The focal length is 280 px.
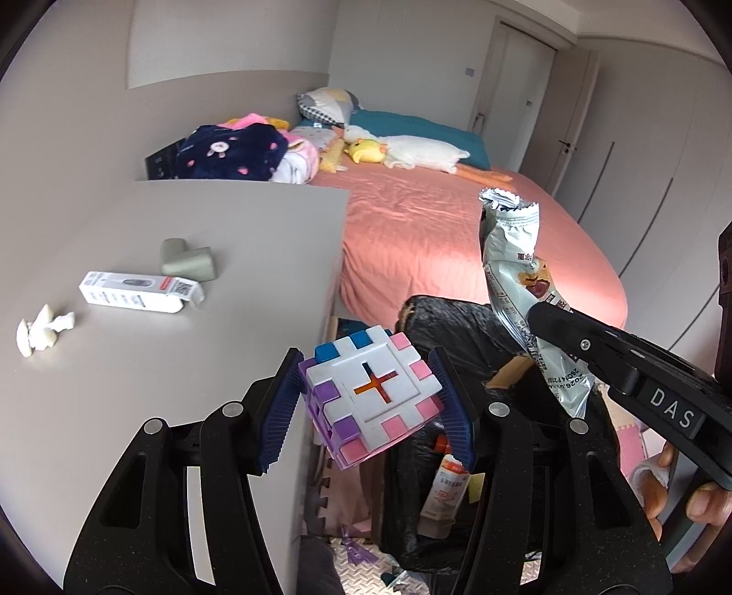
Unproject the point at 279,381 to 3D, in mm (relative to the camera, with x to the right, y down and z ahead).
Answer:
(-31, 31, 91)

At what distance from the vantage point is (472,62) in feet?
6.704

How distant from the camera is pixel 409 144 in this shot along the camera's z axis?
4.858ft

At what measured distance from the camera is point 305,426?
0.607ft

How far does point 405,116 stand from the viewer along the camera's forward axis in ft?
5.894

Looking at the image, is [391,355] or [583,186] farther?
[583,186]

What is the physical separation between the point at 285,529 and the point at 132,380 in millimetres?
171

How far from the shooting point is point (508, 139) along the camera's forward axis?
3.398m

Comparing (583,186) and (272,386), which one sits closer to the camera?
(272,386)

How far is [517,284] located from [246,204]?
0.390 meters

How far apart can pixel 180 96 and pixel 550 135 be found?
10.359 ft

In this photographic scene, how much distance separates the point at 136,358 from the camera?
0.603ft

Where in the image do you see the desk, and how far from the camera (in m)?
(137,366), 0.179 m

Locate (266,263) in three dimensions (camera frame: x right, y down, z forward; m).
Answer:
(-0.113, -0.031, 0.300)

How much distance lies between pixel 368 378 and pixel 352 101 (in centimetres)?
223.0

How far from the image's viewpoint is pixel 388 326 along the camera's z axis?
106.9 cm

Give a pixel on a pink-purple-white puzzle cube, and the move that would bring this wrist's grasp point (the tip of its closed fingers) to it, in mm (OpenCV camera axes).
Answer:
(372, 395), offset (2, -3, -46)

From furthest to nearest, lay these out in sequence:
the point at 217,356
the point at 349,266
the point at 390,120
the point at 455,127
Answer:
the point at 455,127
the point at 390,120
the point at 349,266
the point at 217,356

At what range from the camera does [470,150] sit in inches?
65.06
